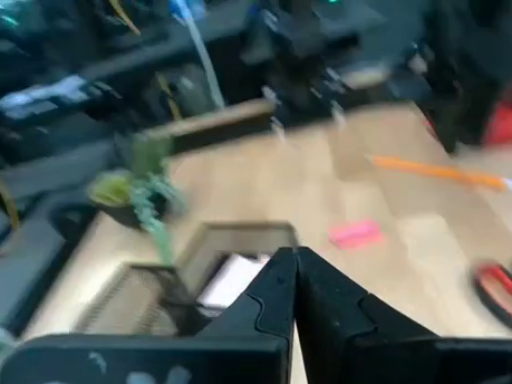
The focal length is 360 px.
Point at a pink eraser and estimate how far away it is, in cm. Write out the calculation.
Position in the image: (347, 236)
Edge pixels: (331, 240), (380, 228)
Apparent span = sqrt((380 - 331)^2 + (240 - 228)^2) = 50 px
Actual span: about 5.3 cm
Depth = focal length * actual span / apparent span = 360 * 5.3 / 50 = 38.2 cm
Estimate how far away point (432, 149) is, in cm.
46.8
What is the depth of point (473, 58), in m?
0.32
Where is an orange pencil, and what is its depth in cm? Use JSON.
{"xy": [500, 183], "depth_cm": 38.0}
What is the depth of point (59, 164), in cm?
338.0
